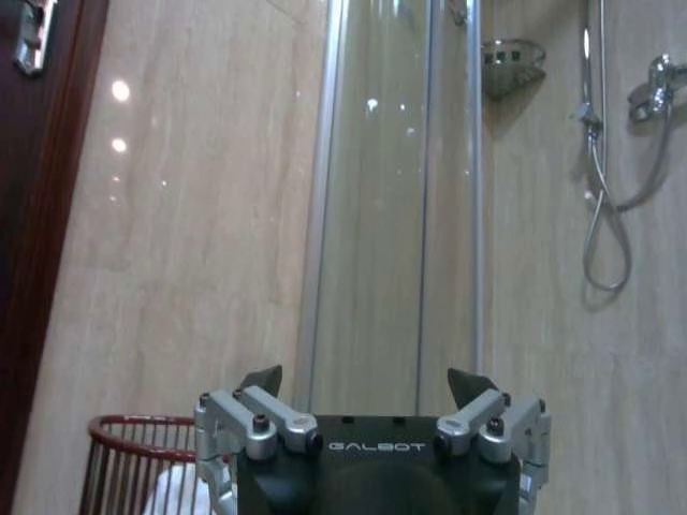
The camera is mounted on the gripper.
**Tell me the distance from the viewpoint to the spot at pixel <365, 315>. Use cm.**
around 75.9 centimeters

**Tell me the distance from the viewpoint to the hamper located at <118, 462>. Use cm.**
around 50.6 centimeters

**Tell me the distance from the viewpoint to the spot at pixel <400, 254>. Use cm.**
around 68.8 centimeters

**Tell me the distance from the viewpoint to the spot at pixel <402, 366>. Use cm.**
around 63.9 centimeters

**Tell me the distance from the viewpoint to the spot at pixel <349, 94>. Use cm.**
around 101.0 centimeters

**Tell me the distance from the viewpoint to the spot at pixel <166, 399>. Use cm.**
around 73.0 centimeters

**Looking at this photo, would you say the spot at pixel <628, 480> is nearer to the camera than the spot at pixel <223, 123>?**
nope

